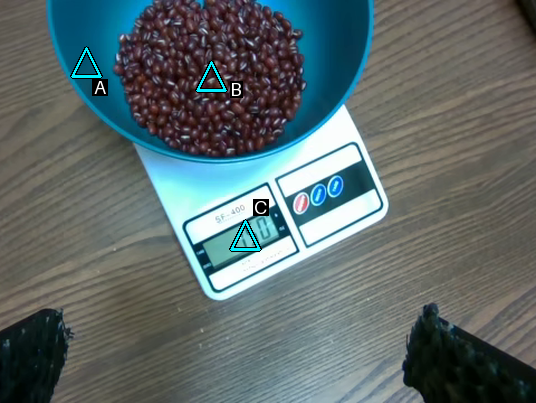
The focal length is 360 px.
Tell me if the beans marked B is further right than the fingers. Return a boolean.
False

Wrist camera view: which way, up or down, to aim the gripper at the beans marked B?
Up

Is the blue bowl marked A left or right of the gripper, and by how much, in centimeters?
8.7 centimetres left

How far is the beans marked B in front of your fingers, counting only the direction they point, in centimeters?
Roughly 16.4 centimetres

